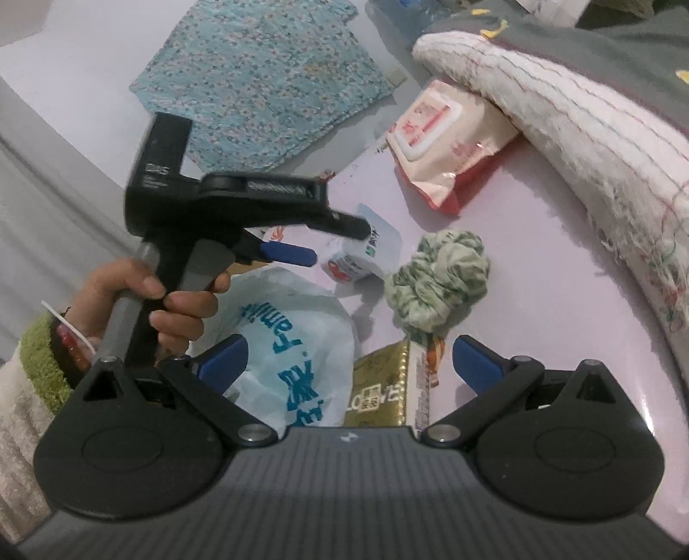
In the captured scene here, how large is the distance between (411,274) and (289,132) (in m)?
1.861

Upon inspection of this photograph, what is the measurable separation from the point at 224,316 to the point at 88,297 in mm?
135

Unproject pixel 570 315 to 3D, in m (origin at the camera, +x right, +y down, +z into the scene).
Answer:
(0.123, 0.025, 0.151)

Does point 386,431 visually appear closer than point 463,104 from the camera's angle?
Yes

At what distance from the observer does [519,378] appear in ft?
0.254

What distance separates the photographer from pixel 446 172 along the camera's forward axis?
0.280 m

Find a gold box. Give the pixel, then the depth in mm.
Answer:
(383,392), 194 mm

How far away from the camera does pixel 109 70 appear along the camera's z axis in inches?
57.69

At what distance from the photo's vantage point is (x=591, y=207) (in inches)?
5.64

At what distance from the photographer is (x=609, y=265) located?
0.141 meters

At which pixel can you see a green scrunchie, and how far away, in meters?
[439,280], 0.207 meters

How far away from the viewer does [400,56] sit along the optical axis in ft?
4.918

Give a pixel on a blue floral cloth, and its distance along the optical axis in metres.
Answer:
[263,73], 1.611 metres

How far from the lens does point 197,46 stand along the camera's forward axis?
1.472 metres

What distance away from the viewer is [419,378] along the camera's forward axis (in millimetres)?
201

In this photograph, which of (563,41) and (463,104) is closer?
(563,41)

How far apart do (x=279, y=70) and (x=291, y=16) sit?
34.6cm

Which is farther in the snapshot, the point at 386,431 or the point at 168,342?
the point at 168,342

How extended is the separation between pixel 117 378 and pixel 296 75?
1943mm

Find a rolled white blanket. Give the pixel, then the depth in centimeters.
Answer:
[573, 129], 13.9 centimeters

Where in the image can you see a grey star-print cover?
[625,56]

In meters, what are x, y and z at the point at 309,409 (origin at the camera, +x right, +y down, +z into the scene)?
(-0.029, 0.096, 0.208)
